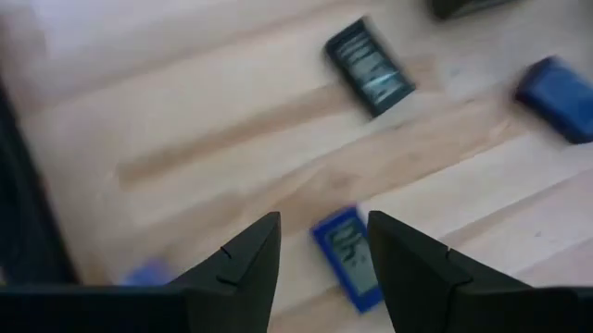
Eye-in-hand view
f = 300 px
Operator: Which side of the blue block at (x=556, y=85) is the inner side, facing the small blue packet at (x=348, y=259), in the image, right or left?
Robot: left
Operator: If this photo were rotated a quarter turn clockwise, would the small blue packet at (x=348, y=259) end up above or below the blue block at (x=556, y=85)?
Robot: above
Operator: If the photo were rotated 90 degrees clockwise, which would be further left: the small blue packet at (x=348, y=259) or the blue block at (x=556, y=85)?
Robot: the small blue packet
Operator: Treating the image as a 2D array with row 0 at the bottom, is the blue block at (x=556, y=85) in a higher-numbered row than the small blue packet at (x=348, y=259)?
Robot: yes
